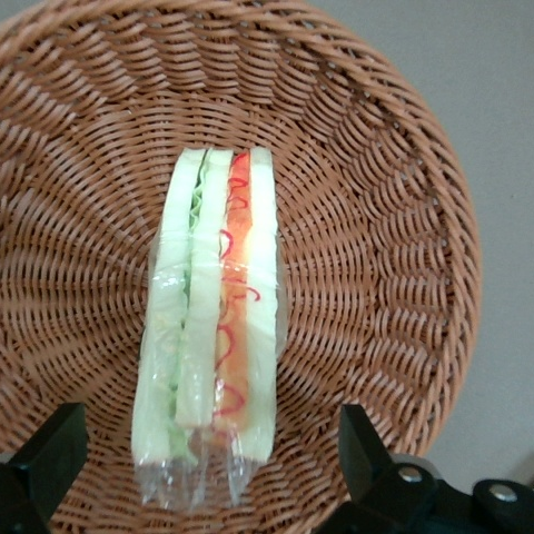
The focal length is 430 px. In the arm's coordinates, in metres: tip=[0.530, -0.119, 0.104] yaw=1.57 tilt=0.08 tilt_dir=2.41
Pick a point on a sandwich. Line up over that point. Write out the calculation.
Sandwich: at (211, 335)
Spot straight below the gripper: (215, 410)
Gap right in the image ≈ -0.001 m
Gap up in the image ≈ 0.030 m
Image right, in the arm's axes = (cos(yaw), sin(yaw)) = (cos(1.57), sin(1.57)) = (0.001, 1.000)
Image up, in the arm's axes = (-sin(yaw), cos(yaw)) = (-1.000, 0.001)
Move = gap right × image right + gap up × image up = -0.001 × (0.001, 1.000) + 0.030 × (-1.000, 0.001) = (-0.030, -0.001) m
Target = tip + move = (0.530, -0.119) + (-0.030, -0.001) = (0.500, -0.120) m
Length of the move = √((-0.030)² + (-0.001)²) = 0.030 m
Lined up to begin with (within 0.02 m)? 0.030 ≥ 0.02, so no
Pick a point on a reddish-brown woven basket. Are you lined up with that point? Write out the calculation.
Reddish-brown woven basket: at (11, 235)
Spot straight below the gripper: (215, 410)
Gap right in the image ≈ -0.114 m
Gap up in the image ≈ 0.067 m
Image right, in the arm's axes = (cos(yaw), sin(yaw)) = (cos(1.57), sin(1.57)) = (0.001, 1.000)
Image up, in the arm's axes = (-sin(yaw), cos(yaw)) = (-1.000, 0.001)
Move = gap right × image right + gap up × image up = -0.114 × (0.001, 1.000) + 0.067 × (-1.000, 0.001) = (-0.067, -0.114) m
Target = tip + move = (0.530, -0.119) + (-0.067, -0.114) = (0.463, -0.233) m
Length of the move = √((-0.067)² + (-0.114)²) = 0.132 m
Lined up (within 0.02 m)? 0.132 ≥ 0.02, so no
